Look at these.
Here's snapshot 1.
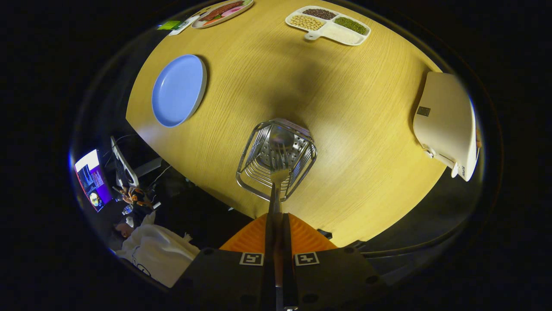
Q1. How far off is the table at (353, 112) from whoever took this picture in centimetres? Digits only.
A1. 20.3

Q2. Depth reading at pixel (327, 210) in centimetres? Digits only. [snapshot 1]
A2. 28.8

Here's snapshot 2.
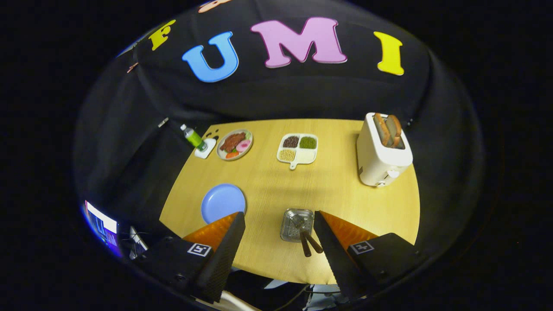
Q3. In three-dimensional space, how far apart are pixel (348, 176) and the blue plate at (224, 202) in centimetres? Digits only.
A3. 46.7

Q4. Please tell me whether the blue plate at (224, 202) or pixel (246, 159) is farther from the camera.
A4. pixel (246, 159)

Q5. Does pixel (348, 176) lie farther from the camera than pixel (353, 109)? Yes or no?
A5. No.

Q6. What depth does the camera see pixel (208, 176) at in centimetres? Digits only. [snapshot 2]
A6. 60.7

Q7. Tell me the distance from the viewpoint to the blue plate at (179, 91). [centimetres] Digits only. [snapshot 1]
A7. 23.0

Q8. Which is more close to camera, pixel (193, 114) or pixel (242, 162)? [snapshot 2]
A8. pixel (242, 162)

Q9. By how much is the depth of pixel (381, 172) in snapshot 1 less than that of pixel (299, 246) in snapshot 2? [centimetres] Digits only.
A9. 10.7

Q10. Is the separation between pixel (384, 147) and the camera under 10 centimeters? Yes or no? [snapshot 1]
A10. No.

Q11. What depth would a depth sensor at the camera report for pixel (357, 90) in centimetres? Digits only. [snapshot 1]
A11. 18.6

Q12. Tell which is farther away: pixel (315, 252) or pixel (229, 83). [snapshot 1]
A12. pixel (229, 83)

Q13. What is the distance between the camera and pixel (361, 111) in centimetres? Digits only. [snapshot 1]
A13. 19.9

